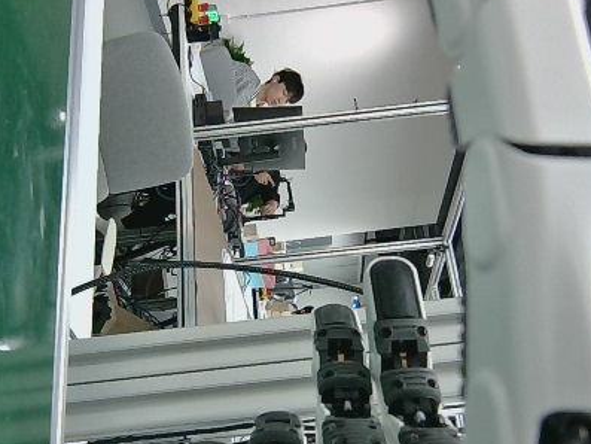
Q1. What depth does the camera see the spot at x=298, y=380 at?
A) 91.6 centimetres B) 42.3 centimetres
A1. B

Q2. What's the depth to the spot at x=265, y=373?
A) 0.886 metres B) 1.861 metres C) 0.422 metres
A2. C

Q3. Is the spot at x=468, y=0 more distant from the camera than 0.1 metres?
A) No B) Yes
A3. A

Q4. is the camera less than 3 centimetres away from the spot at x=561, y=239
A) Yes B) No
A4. B

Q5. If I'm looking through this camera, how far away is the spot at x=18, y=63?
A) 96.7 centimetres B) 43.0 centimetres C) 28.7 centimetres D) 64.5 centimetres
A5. C

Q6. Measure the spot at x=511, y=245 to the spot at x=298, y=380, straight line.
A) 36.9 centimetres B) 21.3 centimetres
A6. A

